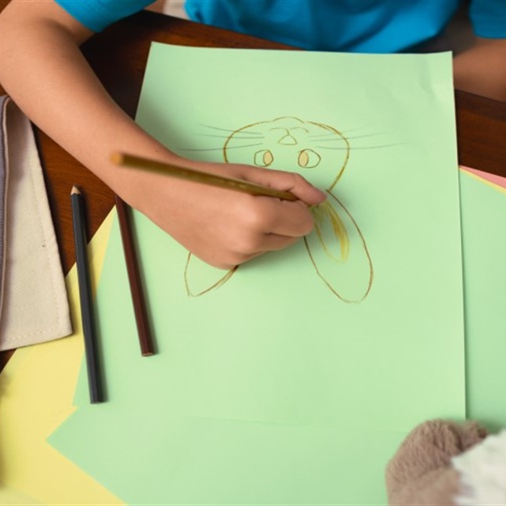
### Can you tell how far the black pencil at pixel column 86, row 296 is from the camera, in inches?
The black pencil at pixel column 86, row 296 sits about 25.3 in away.

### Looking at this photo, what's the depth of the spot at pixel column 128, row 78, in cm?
Roughly 72.8 cm.

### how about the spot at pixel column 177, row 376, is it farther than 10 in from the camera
yep

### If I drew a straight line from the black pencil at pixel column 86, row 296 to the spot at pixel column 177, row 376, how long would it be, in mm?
They're about 96 mm apart.

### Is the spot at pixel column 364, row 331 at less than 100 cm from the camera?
yep

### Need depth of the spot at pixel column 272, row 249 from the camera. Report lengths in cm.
Its depth is about 64.5 cm.

